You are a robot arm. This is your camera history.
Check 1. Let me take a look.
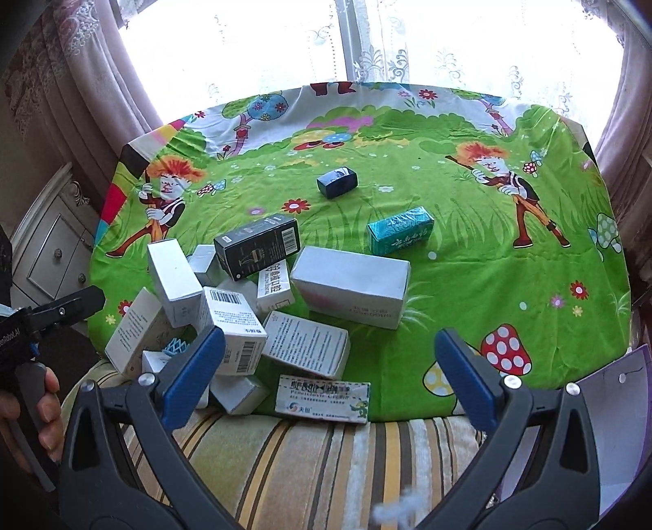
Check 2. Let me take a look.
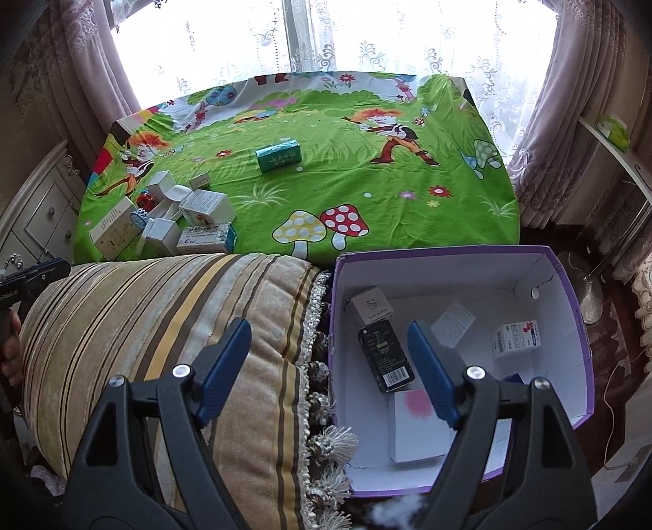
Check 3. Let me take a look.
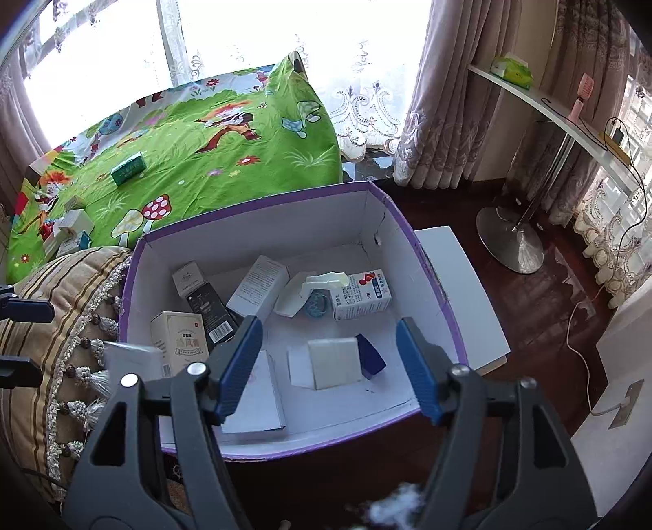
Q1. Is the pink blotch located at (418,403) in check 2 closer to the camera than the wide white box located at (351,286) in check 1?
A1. No.

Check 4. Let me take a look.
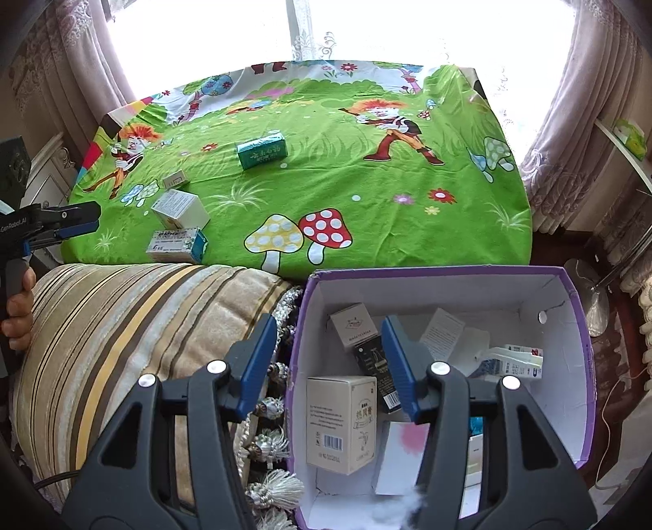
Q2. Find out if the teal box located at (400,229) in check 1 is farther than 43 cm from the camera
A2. No.

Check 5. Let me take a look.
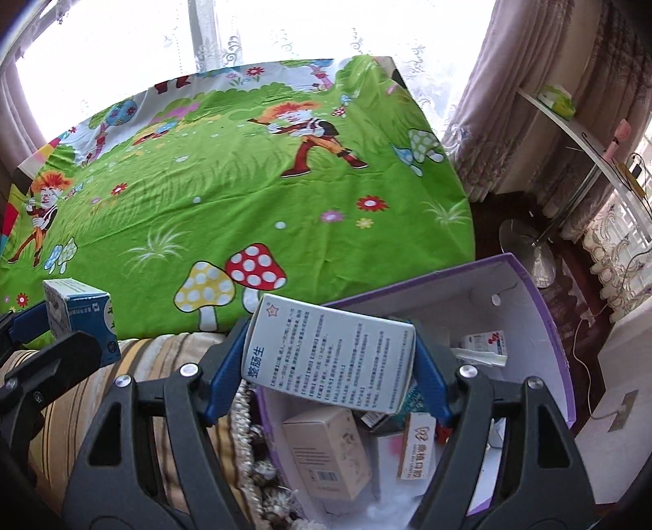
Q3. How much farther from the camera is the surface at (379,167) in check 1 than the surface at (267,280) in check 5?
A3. 14 cm.

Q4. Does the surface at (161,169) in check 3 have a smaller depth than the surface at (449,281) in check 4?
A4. No.

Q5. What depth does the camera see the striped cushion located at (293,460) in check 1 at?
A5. 12 cm.

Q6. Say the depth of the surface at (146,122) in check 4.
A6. 48 cm.

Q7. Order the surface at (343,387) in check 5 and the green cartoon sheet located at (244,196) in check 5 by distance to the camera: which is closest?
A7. The surface at (343,387) in check 5.

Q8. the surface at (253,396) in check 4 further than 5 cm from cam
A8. Yes.

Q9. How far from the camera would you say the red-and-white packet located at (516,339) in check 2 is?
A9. 25 cm.

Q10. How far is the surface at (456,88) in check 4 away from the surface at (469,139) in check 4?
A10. 13 cm.

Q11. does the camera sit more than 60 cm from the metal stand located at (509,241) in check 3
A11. Yes.

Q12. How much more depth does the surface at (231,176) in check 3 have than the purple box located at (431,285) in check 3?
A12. 10 cm.

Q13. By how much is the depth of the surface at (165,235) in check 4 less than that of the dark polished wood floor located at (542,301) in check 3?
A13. 59 cm.

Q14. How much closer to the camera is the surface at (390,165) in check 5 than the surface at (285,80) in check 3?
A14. 9 cm.

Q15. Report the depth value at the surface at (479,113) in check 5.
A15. 66 cm.

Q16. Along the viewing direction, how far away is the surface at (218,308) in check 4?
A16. 17 cm.

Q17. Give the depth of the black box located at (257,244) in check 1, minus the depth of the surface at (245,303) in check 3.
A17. -4 cm.

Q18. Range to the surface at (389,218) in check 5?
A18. 27 cm.

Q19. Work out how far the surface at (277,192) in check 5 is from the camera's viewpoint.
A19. 29 cm.

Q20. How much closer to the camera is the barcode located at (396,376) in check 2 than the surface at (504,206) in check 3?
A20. 93 cm.

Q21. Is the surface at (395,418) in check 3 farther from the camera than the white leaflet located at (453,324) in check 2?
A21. No.

